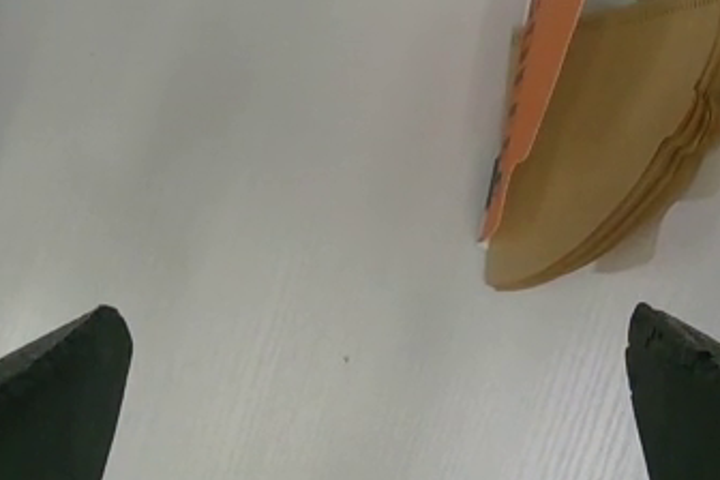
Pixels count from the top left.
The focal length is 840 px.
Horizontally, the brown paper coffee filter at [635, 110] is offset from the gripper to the right.
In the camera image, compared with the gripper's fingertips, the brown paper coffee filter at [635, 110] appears higher.
